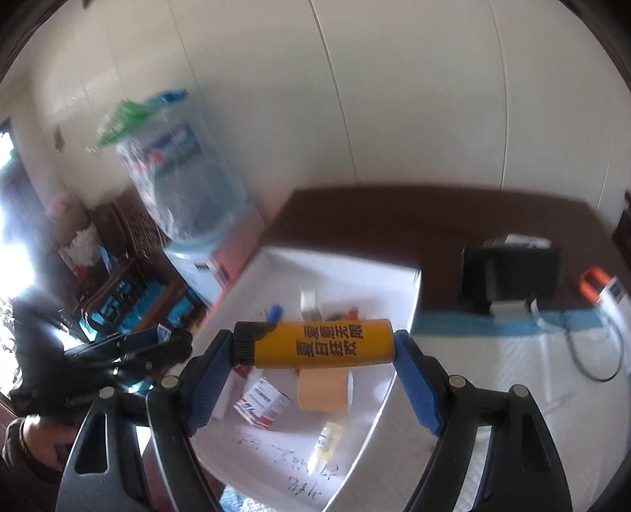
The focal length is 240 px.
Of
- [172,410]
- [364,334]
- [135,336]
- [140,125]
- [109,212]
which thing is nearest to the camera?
[172,410]

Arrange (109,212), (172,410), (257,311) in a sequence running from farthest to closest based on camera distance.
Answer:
(109,212) → (257,311) → (172,410)

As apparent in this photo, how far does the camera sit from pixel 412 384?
8.3 centimetres

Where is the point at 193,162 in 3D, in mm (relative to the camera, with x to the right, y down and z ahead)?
(-297, -257, 508)

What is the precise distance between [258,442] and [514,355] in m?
0.307

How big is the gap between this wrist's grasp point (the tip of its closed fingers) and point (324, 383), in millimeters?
106

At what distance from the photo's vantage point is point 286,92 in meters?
0.474

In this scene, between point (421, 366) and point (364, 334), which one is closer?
point (421, 366)

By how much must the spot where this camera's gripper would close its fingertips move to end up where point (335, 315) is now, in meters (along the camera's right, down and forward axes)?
(0.027, 0.028, 0.183)

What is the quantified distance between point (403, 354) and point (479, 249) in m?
0.214

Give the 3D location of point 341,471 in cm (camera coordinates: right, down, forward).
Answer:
(2.7, 19.9, 17.3)

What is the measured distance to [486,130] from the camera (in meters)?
0.374

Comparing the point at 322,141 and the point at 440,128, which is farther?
the point at 322,141

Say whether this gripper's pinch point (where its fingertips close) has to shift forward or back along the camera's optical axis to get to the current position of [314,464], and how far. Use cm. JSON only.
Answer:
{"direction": "forward", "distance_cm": 4.6}

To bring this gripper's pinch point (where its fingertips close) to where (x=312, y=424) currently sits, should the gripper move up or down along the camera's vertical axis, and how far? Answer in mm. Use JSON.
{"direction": "down", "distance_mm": 130}

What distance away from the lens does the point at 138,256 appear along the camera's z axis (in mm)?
1109

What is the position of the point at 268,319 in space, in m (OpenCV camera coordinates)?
(-0.059, 0.068, 0.304)

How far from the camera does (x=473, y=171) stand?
456 mm

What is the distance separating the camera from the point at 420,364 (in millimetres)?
83

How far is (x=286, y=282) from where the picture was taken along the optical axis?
38.2 cm

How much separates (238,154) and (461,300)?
2.216 ft

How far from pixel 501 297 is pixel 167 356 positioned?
0.352 m

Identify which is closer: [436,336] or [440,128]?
[436,336]

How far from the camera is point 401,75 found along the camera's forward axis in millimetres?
368

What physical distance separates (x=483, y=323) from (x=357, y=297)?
175 mm

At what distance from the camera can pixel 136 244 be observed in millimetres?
1072

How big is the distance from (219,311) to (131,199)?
1.013 m
